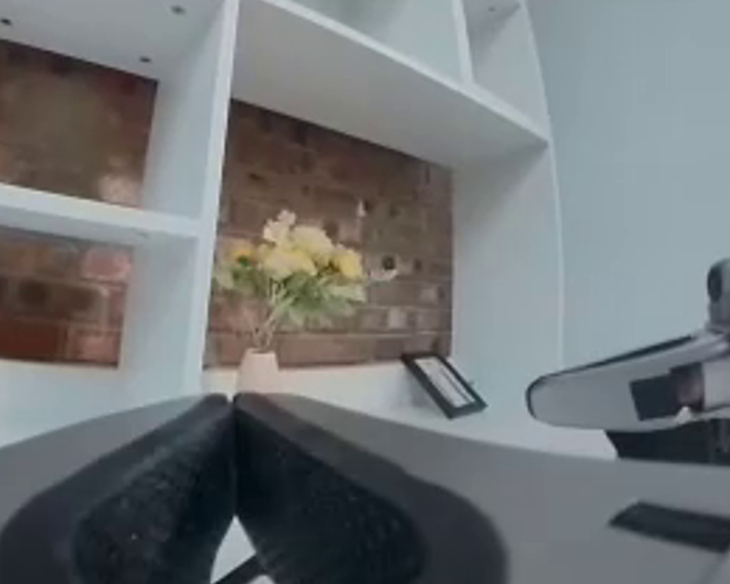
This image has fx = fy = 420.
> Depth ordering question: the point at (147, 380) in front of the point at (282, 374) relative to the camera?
yes
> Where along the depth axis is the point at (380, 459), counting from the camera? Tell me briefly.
Its depth is about 0.085 m.
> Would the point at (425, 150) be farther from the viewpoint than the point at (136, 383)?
yes
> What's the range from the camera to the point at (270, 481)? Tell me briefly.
I'd estimate 0.102 m.
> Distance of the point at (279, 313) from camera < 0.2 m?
no
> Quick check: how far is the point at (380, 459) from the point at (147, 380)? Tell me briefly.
0.371 m or so.
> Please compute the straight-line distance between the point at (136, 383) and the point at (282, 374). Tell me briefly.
It comes to 0.266 m.
